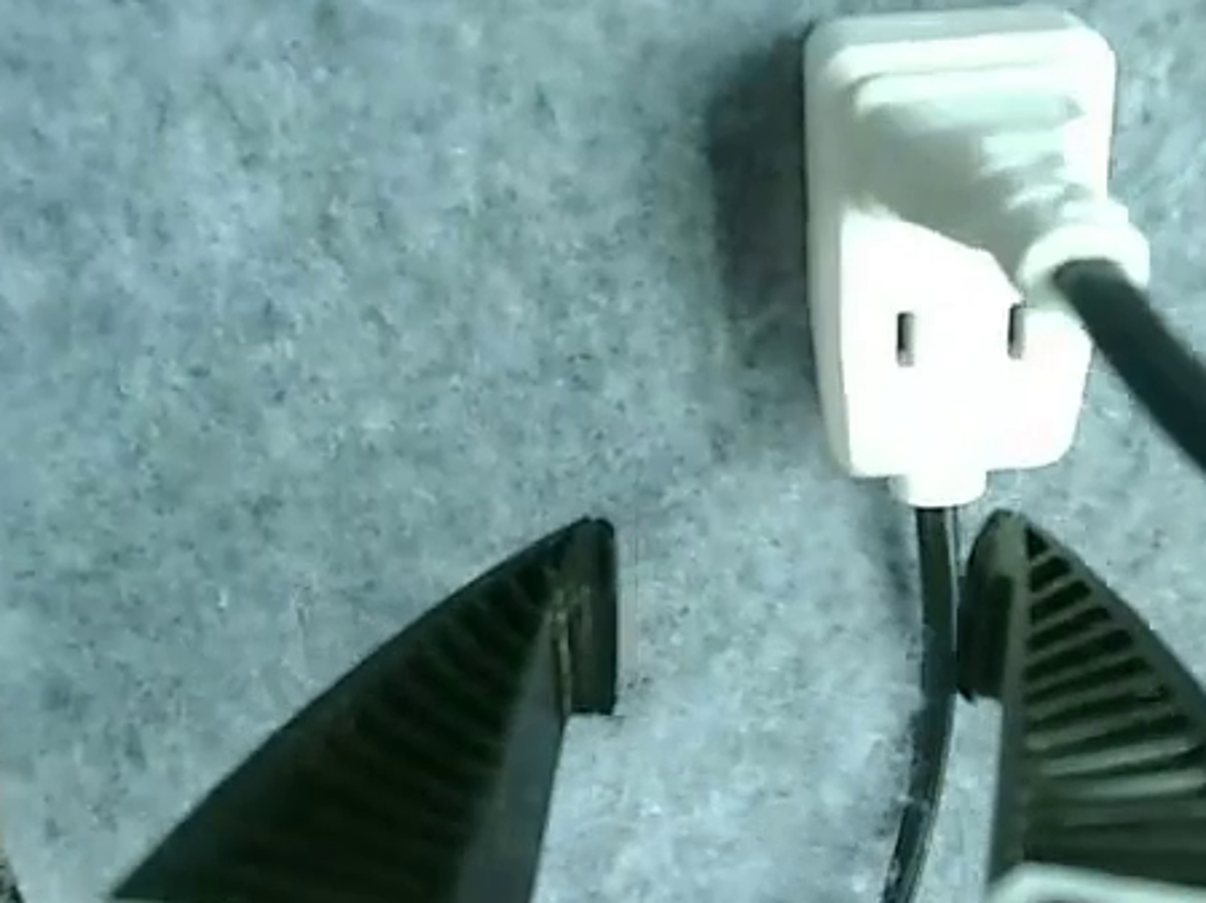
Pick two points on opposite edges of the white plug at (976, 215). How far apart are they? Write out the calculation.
Actual size ≈ 5.1 cm
Opposite edges: (966, 11), (989, 469)
Apparent size = √((989 − 966)² + (469 − 11)²) = 459 px
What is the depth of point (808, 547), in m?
0.17
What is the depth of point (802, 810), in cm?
18.6
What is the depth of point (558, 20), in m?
0.13
